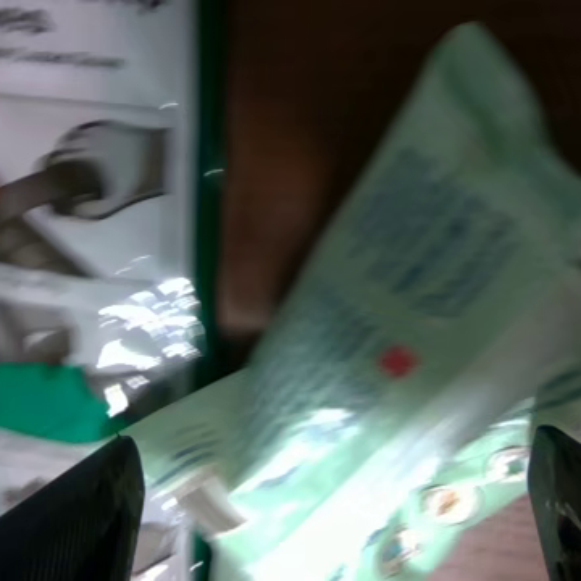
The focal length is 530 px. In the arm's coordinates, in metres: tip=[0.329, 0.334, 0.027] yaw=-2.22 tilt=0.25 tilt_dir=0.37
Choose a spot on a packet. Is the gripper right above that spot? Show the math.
Packet: pixel (42, 152)
Spot straight below the gripper: (328, 470)
Offset right in the image ~ -0.066 m
Offset up in the image ~ 0.055 m
Image right, in the arm's axes = (cos(yaw), sin(yaw)) = (cos(-2.22), sin(-2.22)) = (-0.605, -0.797)
Image up, in the arm's axes = (-sin(yaw), cos(yaw)) = (0.797, -0.605)
Move = offset right * image right + offset up * image up = -0.066 * (-0.605, -0.797) + 0.055 * (0.797, -0.605) = (0.084, 0.019) m
New position = tip + move = (0.329, 0.334) + (0.084, 0.019) = (0.413, 0.353) m
Length of the move = sqrt(0.084**2 + 0.019**2) = 0.086 m
Lined up (within 0.02 m)? 0.086 >= 0.02, so no
